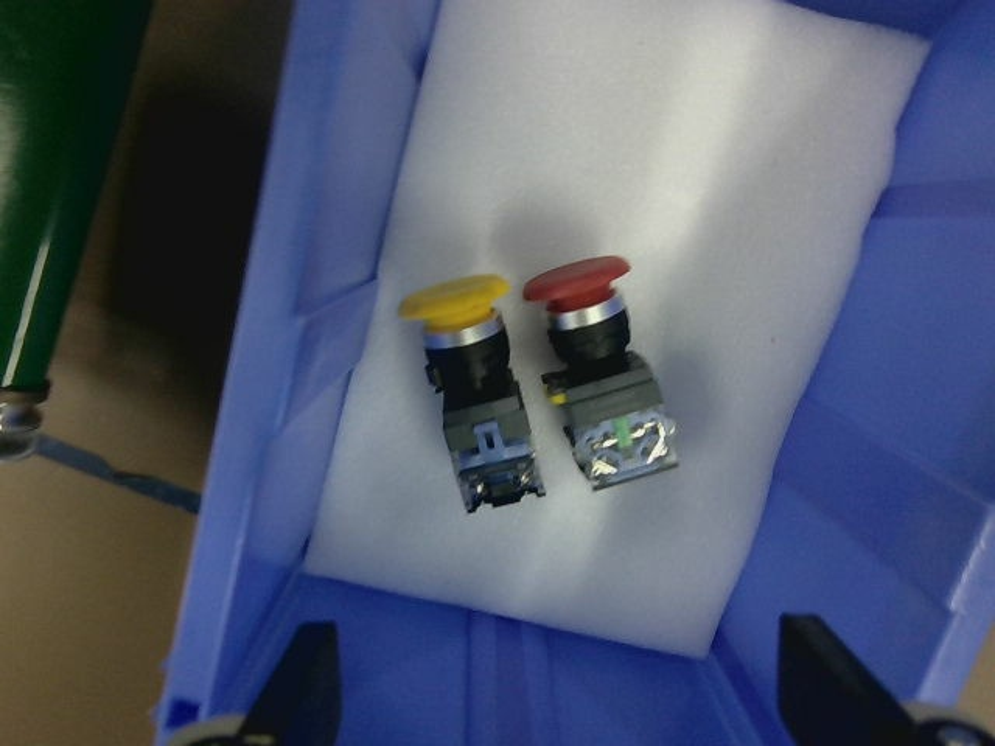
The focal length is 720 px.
Compute the x-y correction (end-effector frame, no approach) needed to point the gripper at the yellow button at [468, 390].
A: left: 0.9 inches / down: 1.6 inches
B: right: 0.9 inches / down: 1.6 inches
C: right: 0.9 inches / up: 1.6 inches
D: left: 0.9 inches / up: 1.6 inches
D
What forward advance puts the fingertips level with the yellow button at [468, 390]?
A: 2.4 inches
B: 5.8 inches
C: 3.7 inches
C
from the fingertips, is the red button at [599, 381] under 6.4 inches away
A: No
B: Yes
B
